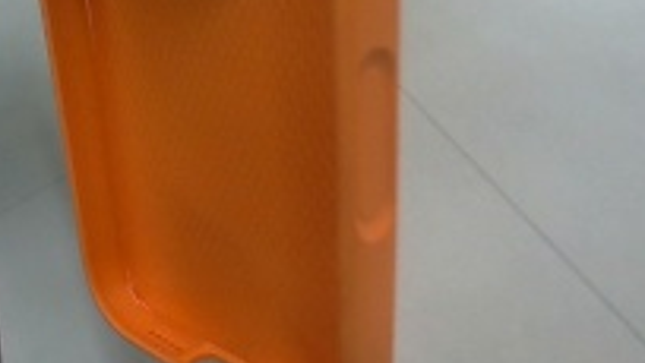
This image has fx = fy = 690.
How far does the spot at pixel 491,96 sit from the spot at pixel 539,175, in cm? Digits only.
4.0
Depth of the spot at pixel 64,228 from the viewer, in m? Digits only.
0.273
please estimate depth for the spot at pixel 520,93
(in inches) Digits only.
10.4
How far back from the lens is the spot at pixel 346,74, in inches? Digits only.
3.3
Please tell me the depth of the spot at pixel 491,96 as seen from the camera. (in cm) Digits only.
26.7
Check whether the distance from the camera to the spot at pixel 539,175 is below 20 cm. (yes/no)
no
